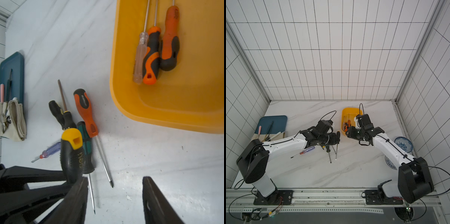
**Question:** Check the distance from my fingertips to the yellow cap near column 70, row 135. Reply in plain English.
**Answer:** It measures 0.067 metres.

